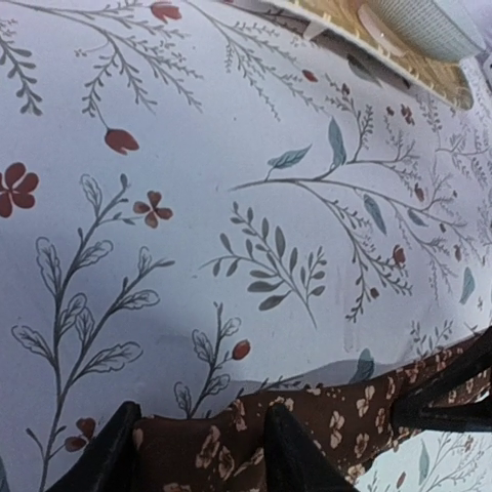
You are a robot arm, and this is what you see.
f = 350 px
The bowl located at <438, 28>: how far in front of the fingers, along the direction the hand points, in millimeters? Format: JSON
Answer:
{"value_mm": 119}
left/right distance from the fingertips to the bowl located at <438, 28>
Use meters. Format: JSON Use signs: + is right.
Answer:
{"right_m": 0.134}
